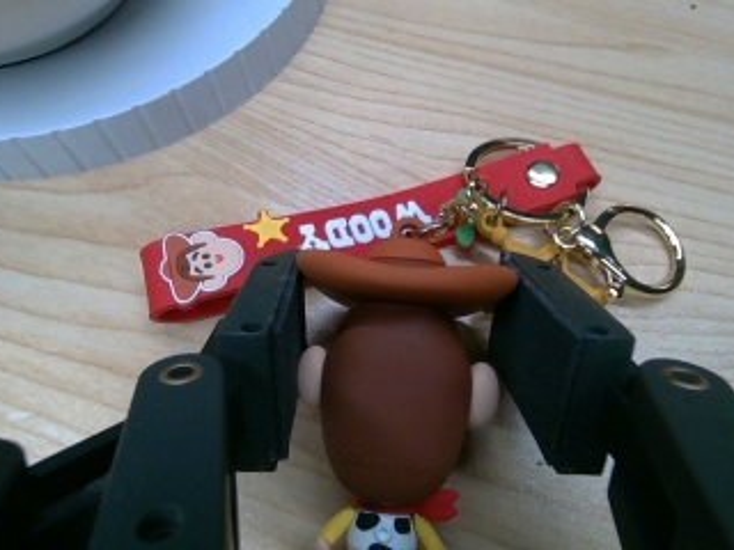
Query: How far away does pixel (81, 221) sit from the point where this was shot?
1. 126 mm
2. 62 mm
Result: 1
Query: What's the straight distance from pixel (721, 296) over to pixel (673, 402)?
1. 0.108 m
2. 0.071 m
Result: 2
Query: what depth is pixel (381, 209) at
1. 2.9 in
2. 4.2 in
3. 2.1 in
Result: 2
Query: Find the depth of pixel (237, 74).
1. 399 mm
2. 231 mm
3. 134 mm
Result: 3
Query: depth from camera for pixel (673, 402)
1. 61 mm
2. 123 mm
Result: 1
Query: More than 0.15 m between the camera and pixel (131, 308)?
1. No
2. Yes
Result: 1
